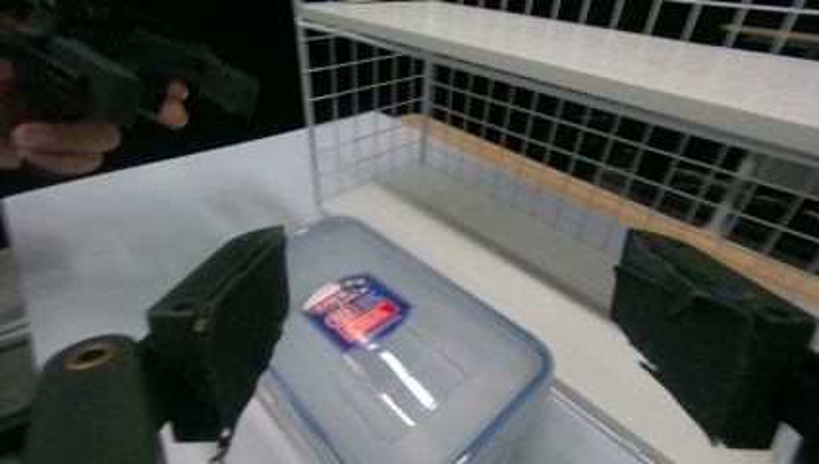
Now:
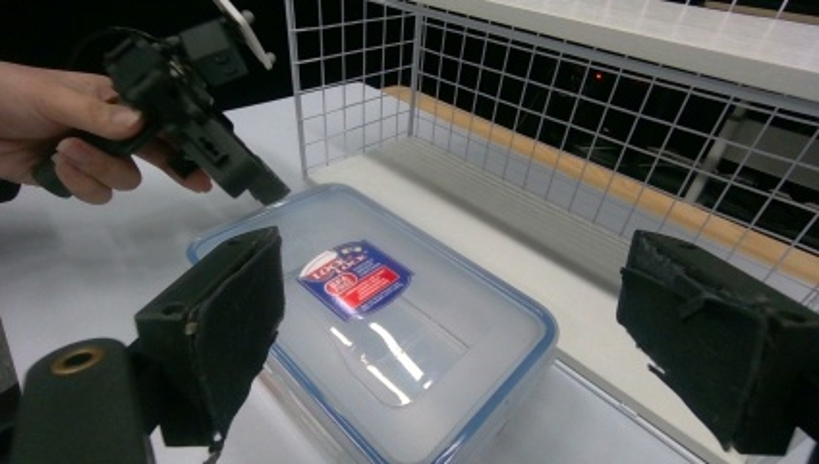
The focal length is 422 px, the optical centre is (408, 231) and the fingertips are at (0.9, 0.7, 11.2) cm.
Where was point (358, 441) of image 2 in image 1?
out of view
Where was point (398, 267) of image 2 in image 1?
[399, 300]
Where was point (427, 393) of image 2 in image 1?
[423, 424]
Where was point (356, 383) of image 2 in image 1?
[352, 416]
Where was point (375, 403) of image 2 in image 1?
[370, 436]
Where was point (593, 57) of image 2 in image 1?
[593, 103]
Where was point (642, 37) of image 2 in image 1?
[637, 86]
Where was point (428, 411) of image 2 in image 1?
[422, 443]
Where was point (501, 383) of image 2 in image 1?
[497, 414]
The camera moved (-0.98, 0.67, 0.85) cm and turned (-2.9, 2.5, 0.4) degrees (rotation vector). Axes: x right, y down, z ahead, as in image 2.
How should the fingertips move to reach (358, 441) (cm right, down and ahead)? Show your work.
Same point in image 1: out of view, so can't triangulate
Depth by eye ≈ 15.9 cm
Right of the camera = (x - centre x) × depth / focal length = (358 - 408) × 15.9 / 422 = -1.9 cm
Down from the camera = (y - centre y) × depth / focal length = (441 - 231) × 15.9 / 422 = 7.9 cm
From the fingertips = (right, down, depth) - fingertips = (-1.9, 7.9, 15.9) - (0.9, 0.7, 11.2) = (-2.8, 7.2, 4.7) cm
Between the fingers? no
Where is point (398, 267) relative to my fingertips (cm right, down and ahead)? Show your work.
Same point in image 1: (399, 300)
Lens distortion: small
Corrected for the turn = (399, 300) rotated by (2.9, -2.5, -0.4) degrees = (381, 278)
Shift in x = 381 - 398 = -17 px
Pixels from centre = 381 - 408 = -27 px
Depth = (focal length × move right - pixels from centre × move ahead) / shift = (422 × (-0.98) - (-27) × 0.85) / (-17) = (-413.56 - (-22.95)) / (-17) = -390.61 / (-17) = 23.0 cm
Right of the camera = (x - centre x) × depth / focal length = (398 - 408) × 23.0 / 422 = -0.5 cm
Down from the camera = (y - centre y) × depth / focal length = (267 - 231) × 23.0 / 422 = 2.0 cm
From the fingertips = (right, down, depth) - fingertips = (-0.5, 2.0, 23.0) - (0.9, 0.7, 11.2) = (-1.4, 1.3, 11.8) cm
Between the fingers? no
